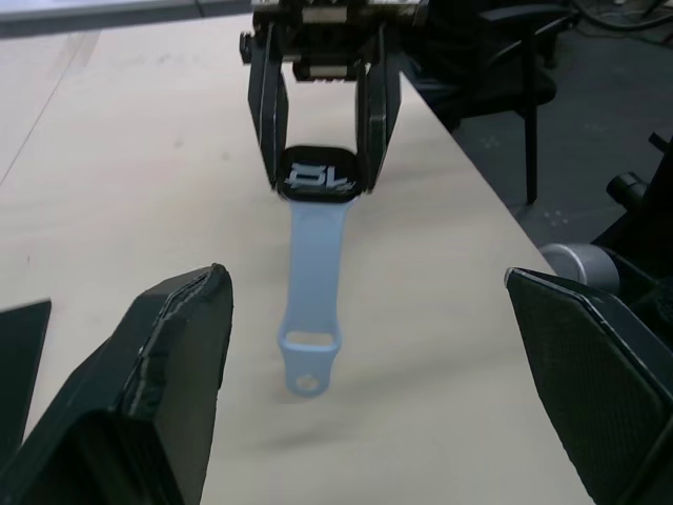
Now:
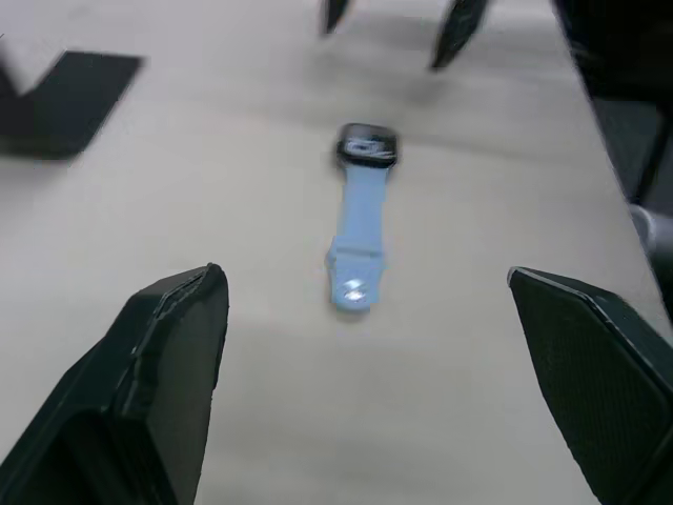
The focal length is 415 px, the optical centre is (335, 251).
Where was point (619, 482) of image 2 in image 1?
on the gripper
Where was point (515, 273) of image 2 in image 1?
on the gripper
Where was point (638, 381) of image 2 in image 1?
on the gripper
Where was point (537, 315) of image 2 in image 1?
on the gripper
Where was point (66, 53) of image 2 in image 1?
out of view
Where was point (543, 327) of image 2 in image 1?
on the gripper
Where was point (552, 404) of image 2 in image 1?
on the gripper
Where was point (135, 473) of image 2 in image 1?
on the gripper
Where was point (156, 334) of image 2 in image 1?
on the gripper
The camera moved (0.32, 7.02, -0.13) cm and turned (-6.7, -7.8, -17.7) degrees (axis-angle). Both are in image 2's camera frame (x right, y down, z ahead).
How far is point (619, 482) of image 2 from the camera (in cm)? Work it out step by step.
In image 1: it moves with the camera, so can't triangulate
Depth ≈ 6.4 cm
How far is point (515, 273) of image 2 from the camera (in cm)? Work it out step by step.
In image 1: it moves with the camera, so can't triangulate
Depth ≈ 9.6 cm
